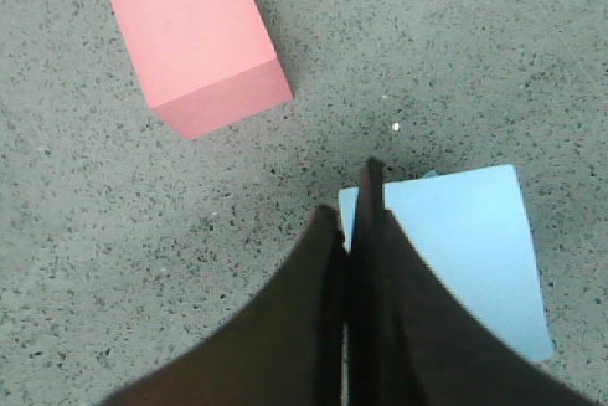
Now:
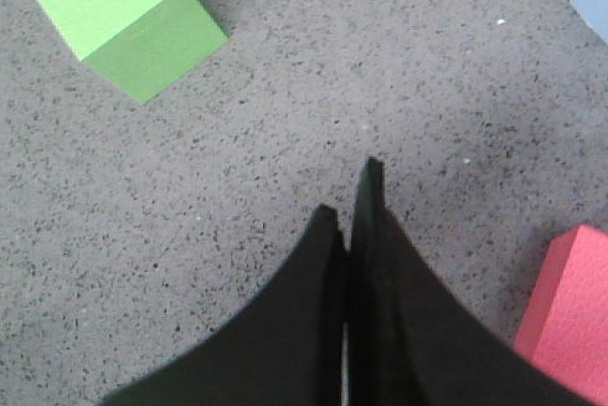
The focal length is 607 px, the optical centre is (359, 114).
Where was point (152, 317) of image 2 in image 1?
out of view
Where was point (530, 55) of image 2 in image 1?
hidden
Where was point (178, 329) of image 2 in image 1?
out of view
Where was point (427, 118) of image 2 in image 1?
out of view
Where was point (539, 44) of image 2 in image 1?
hidden
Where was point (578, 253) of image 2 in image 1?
out of view
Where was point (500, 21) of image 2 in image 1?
hidden
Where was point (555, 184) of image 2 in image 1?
out of view
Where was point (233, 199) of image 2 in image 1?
out of view
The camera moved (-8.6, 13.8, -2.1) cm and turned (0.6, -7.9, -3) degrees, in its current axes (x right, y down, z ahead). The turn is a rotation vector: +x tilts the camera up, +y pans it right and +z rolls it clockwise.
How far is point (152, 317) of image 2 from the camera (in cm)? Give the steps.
In image 1: out of view, so can't triangulate
Estimated depth ≈ 29.9 cm
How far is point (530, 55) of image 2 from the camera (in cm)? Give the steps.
In image 1: hidden, so can't triangulate
Estimated depth ≈ 31.6 cm
